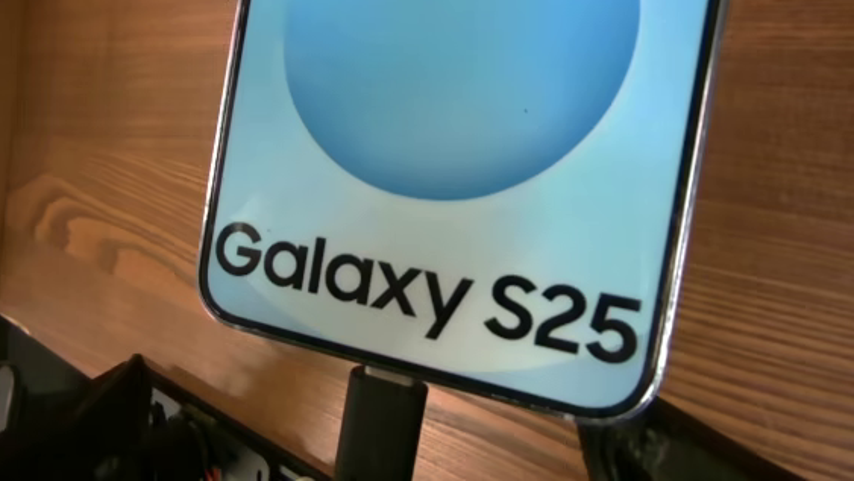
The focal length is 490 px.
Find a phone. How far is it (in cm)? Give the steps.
Position in the image: (461, 129)
Edge pixels: (224, 107), (694, 183)
Apparent size = √((694 - 224)² + (183 - 107)²) = 476 px
Actual size ≈ 7.0 cm
Depth = focal length × actual size / apparent size = 490 × 7.0 / 476 = 7.2 cm
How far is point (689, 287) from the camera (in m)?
0.272
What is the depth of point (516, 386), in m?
0.067
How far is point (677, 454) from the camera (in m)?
0.066
